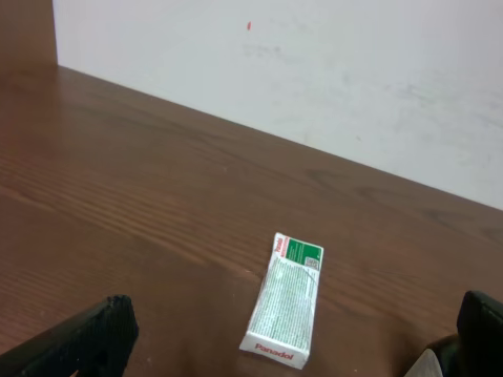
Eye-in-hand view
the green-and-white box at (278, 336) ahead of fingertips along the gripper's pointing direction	4 inches
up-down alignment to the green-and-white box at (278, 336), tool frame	5 inches down
